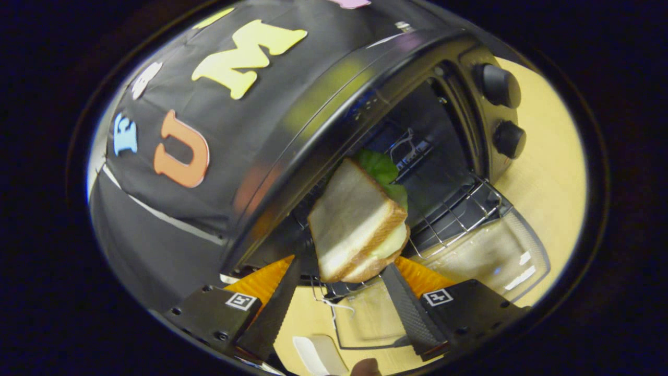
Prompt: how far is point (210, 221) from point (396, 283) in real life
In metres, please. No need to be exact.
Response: ~0.81m

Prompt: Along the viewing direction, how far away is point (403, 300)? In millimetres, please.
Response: Estimated at 77mm.

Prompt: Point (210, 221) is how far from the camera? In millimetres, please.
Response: It's roughly 591mm from the lens.

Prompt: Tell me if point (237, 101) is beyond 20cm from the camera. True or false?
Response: true

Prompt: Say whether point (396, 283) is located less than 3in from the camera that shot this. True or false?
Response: false

